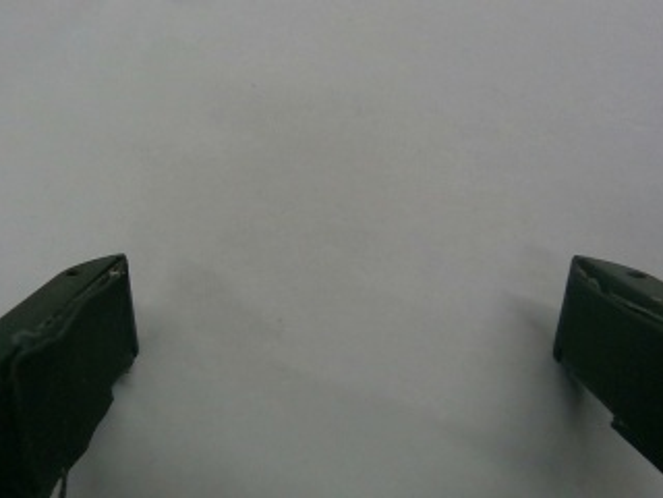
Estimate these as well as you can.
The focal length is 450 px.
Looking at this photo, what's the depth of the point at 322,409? 0.096 meters.
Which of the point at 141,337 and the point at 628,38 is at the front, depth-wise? The point at 141,337.
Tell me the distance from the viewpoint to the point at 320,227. 0.115 meters.
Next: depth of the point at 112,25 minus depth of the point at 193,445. 0.050 meters.
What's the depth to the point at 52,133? 0.121 meters.
